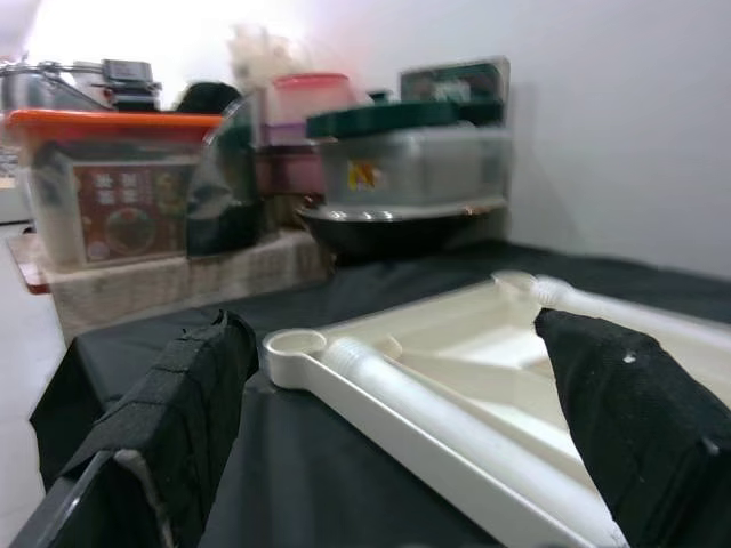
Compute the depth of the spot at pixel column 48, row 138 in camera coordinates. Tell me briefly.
It's about 810 mm away.
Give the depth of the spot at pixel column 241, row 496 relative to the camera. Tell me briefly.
It's about 295 mm away.
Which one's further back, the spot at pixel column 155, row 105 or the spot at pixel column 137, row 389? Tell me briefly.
That would be the spot at pixel column 155, row 105.
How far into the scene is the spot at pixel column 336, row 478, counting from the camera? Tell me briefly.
The camera is 309 mm from the spot at pixel column 336, row 478.
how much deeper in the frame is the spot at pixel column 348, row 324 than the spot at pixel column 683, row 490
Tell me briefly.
About 417 mm.
